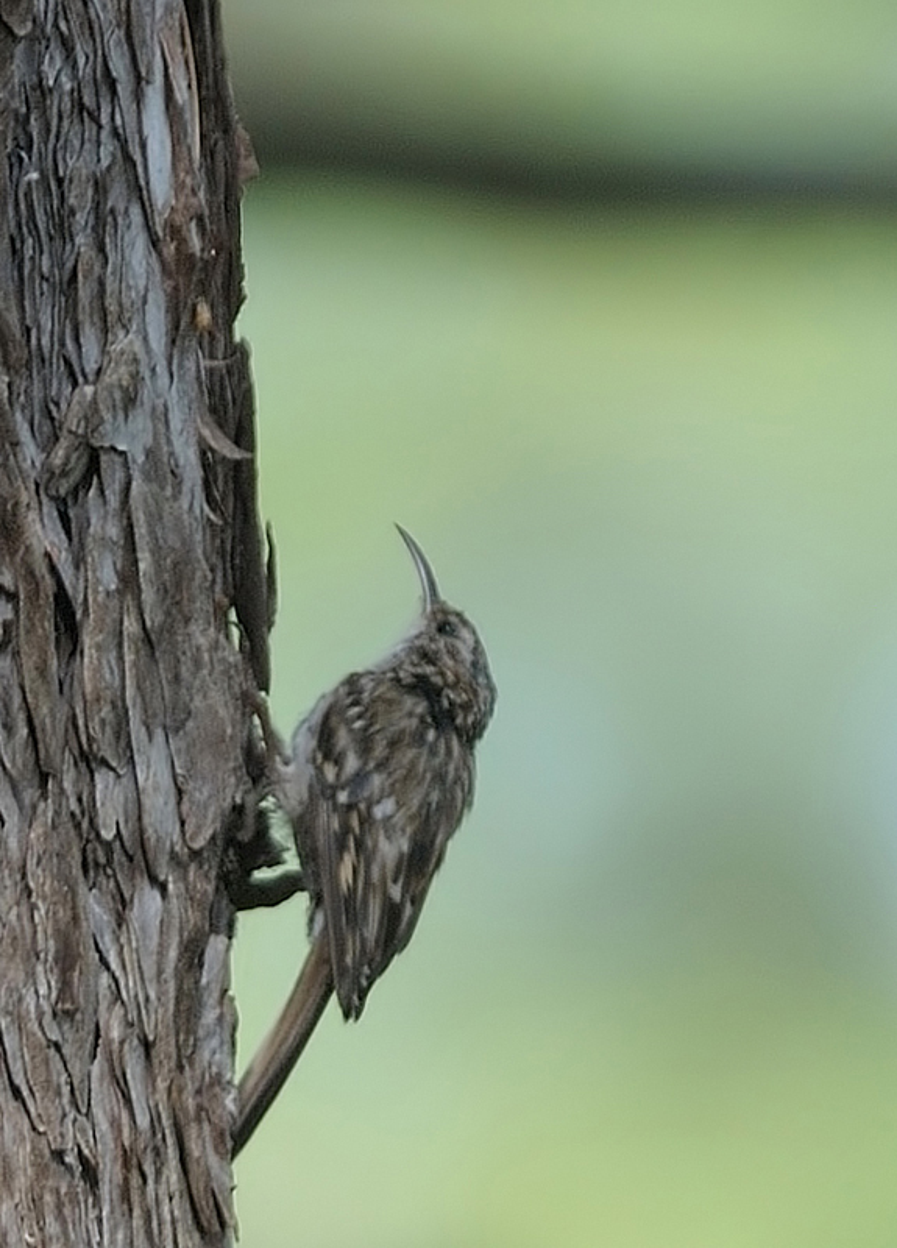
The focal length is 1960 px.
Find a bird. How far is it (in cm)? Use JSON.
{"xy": [373, 815], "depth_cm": 36.3}
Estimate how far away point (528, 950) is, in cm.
44.9
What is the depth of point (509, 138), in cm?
43.4
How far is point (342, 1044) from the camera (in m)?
0.440
